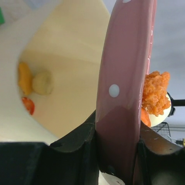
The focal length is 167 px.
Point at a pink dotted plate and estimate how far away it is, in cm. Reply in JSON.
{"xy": [123, 57], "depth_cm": 8.4}
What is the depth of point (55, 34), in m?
0.322
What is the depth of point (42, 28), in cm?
31.3
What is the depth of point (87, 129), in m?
0.097
